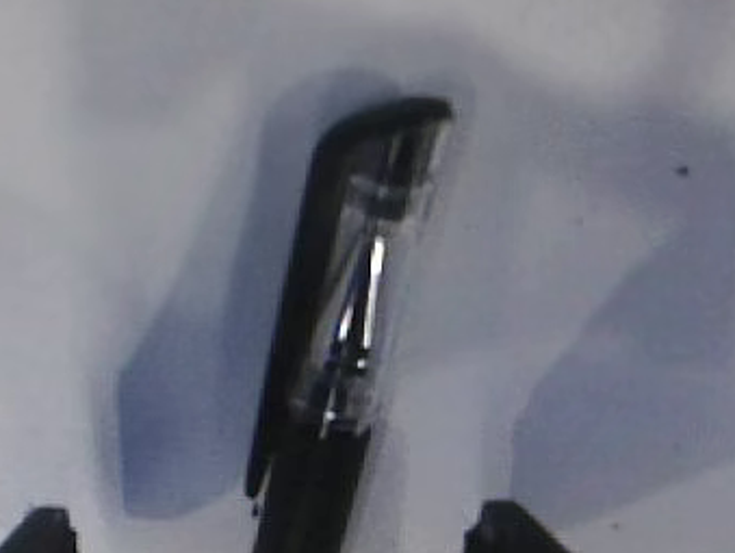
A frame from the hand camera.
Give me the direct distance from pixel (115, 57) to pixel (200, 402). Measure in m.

approx. 0.042 m

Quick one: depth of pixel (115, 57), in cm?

approx. 11.1 cm

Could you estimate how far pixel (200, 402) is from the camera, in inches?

approx. 5.0 in

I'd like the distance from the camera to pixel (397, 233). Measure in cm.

approx. 11.4 cm

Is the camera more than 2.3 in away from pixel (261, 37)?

yep

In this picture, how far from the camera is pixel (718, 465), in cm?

approx. 13.1 cm

